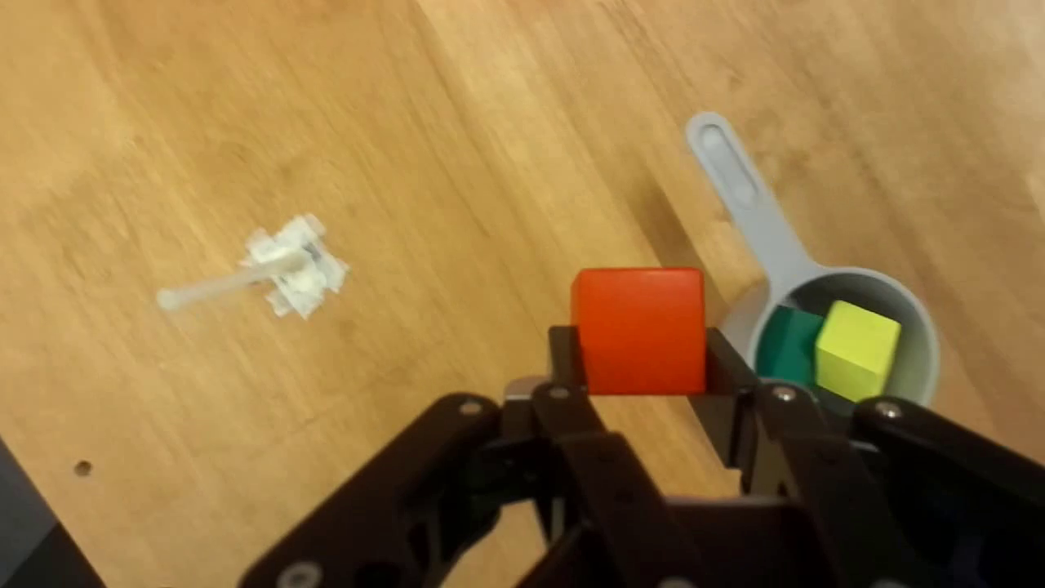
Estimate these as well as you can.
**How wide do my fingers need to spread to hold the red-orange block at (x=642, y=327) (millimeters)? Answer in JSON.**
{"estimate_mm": 33}

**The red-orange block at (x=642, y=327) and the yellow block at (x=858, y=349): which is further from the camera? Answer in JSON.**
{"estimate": "yellow block"}

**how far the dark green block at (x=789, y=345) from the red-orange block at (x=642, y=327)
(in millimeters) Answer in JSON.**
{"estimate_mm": 164}

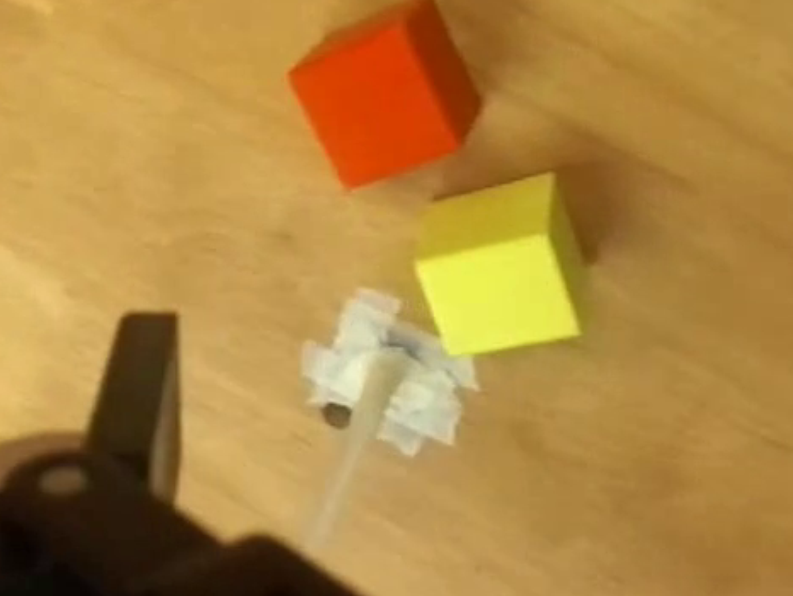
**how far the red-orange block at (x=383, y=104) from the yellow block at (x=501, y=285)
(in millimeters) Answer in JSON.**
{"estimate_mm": 52}

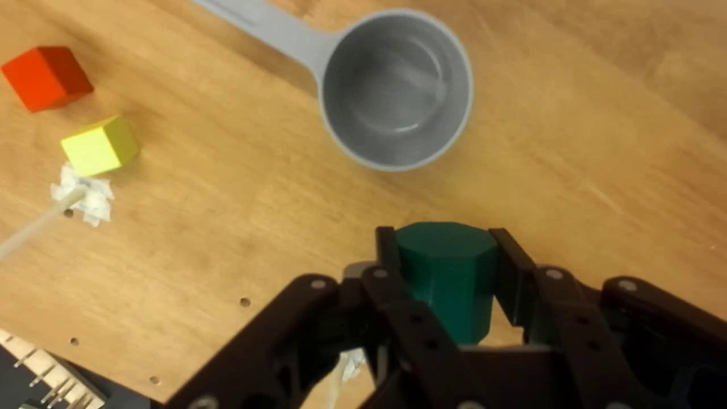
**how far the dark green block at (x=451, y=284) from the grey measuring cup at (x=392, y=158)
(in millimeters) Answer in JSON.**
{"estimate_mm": 130}

